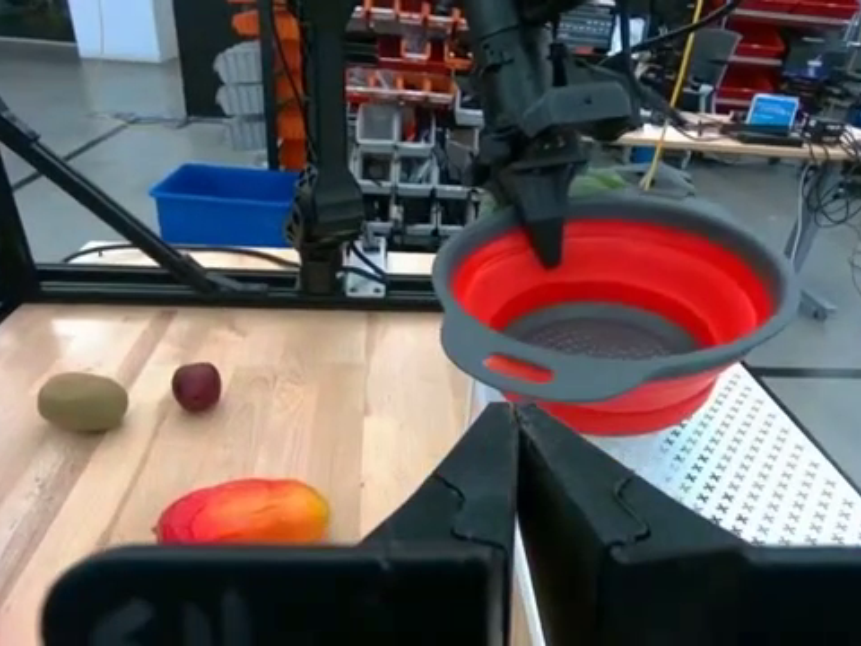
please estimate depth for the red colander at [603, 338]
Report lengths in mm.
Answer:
395 millimetres
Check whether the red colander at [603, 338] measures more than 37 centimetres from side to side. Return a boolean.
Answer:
false
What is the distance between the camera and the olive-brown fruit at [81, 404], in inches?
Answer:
19.9 inches
